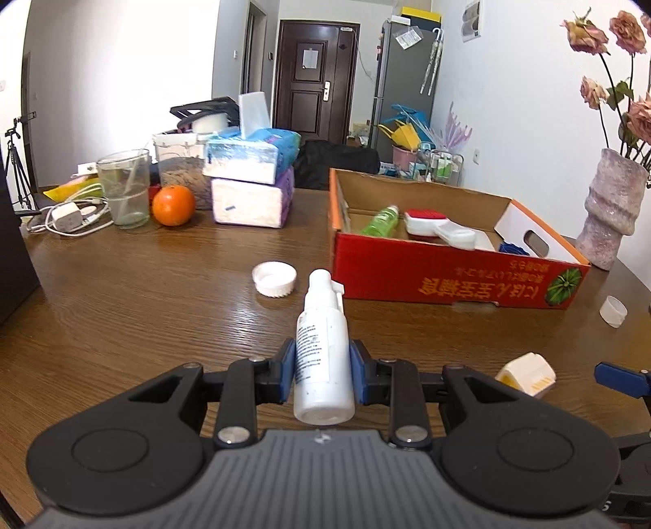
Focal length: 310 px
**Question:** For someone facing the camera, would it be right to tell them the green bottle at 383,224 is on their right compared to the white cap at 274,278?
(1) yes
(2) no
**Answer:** (2)

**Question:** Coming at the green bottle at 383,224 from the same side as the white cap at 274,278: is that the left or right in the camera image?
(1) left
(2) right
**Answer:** (1)

